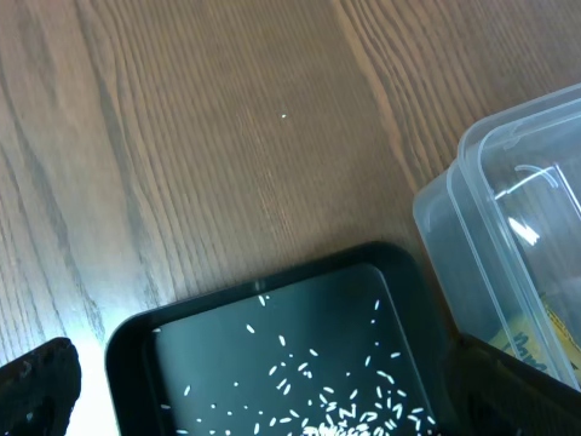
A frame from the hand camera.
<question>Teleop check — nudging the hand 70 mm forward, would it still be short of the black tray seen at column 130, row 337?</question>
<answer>yes</answer>
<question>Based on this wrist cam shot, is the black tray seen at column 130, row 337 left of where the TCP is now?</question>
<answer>yes</answer>
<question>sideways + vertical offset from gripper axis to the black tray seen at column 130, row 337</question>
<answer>left 81 mm, then down 105 mm</answer>
